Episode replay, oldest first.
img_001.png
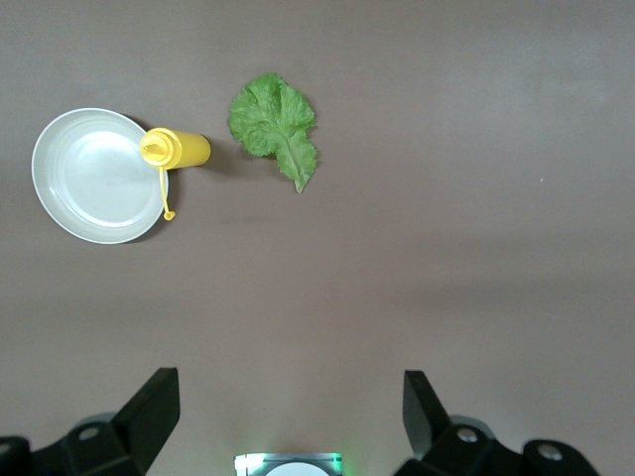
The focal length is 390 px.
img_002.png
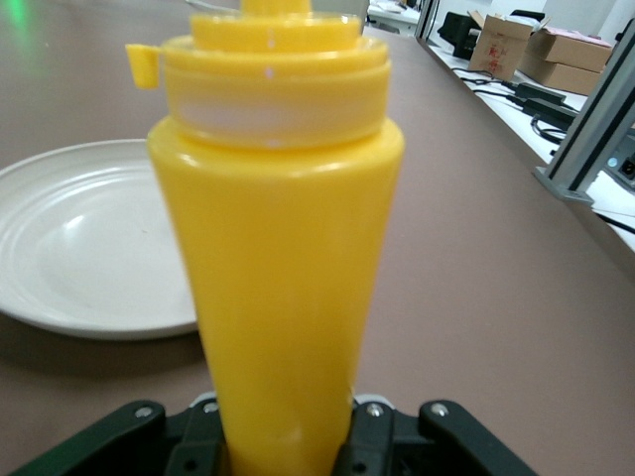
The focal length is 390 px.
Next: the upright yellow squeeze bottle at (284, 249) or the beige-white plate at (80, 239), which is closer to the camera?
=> The upright yellow squeeze bottle
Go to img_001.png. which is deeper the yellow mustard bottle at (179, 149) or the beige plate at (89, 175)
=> The beige plate
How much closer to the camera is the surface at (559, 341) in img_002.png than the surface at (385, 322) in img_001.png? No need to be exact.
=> 398 mm
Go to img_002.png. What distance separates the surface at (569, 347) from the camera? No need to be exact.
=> Roughly 248 mm
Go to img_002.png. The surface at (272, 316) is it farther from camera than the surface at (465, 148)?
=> No
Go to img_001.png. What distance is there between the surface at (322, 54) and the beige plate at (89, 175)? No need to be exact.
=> Roughly 399 mm
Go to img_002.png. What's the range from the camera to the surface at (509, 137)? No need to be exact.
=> Roughly 594 mm
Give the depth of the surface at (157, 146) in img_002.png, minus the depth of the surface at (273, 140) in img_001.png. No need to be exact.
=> -492 mm
